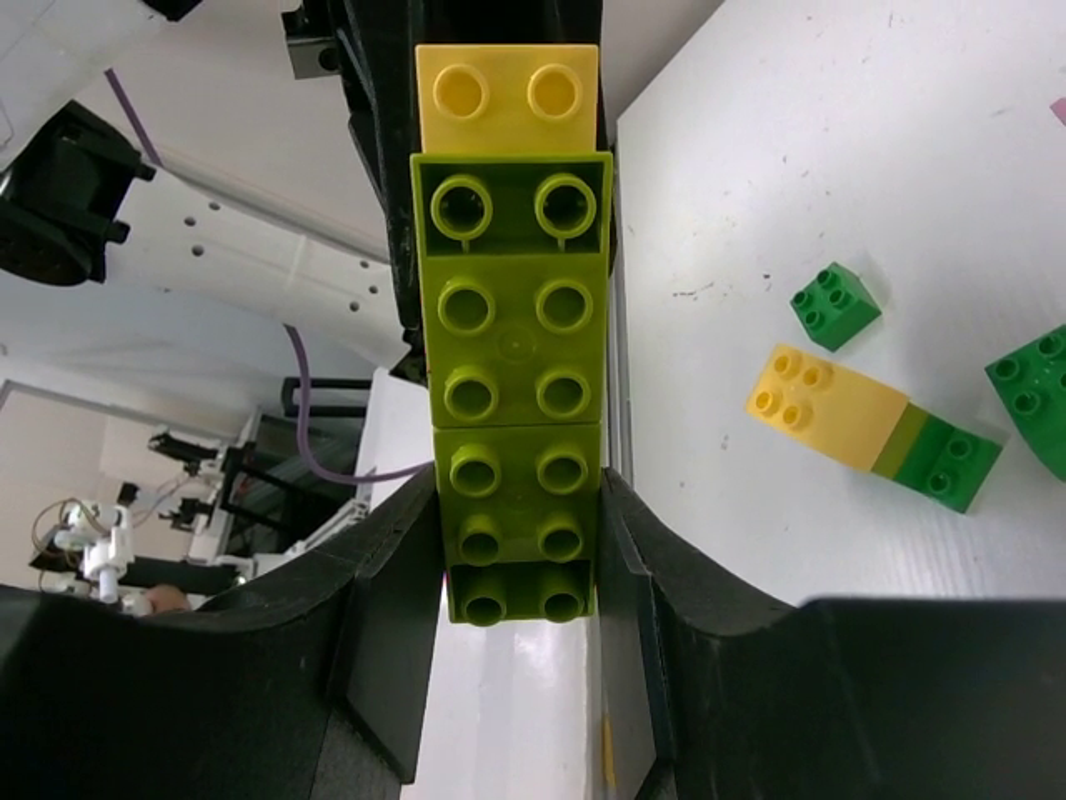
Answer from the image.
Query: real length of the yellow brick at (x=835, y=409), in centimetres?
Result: approx. 5.3 centimeters
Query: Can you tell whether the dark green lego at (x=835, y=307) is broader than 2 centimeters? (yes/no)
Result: yes
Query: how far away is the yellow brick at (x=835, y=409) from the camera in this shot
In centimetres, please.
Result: approx. 23.5 centimeters
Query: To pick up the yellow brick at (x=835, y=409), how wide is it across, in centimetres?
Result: approx. 3.1 centimeters
